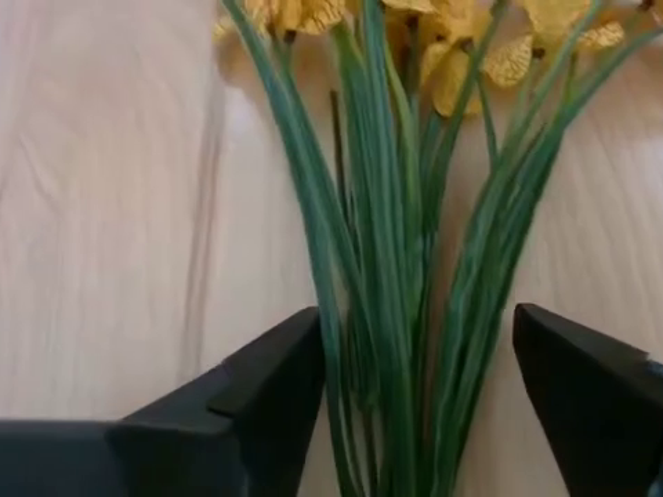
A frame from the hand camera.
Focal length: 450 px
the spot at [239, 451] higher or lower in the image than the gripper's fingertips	lower
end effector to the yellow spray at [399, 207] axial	1.1cm
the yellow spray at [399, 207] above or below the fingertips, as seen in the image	above
